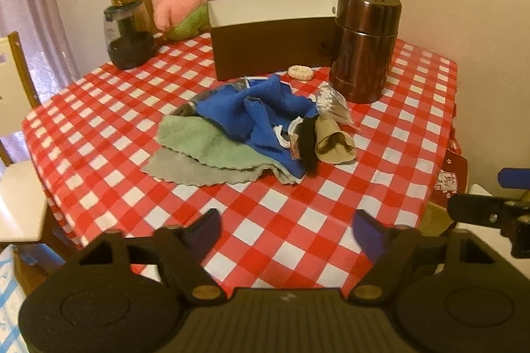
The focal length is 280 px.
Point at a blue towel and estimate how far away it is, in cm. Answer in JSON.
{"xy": [247, 115], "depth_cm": 36.0}
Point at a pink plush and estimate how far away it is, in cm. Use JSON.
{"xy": [173, 2], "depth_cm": 59.2}
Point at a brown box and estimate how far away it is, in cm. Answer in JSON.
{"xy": [261, 31], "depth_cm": 48.4}
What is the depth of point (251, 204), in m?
0.340
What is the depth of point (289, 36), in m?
0.504
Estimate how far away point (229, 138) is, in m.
0.399
